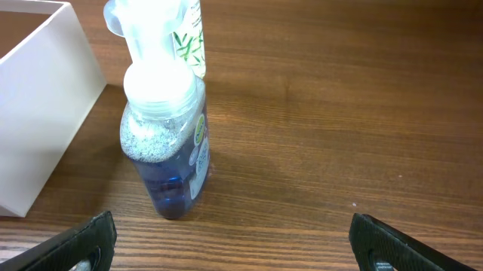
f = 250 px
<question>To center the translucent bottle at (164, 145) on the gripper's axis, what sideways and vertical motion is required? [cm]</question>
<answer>Left by 4.4 cm, up by 0.5 cm.</answer>
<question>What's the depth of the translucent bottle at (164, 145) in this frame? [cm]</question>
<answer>Around 14.5 cm.</answer>
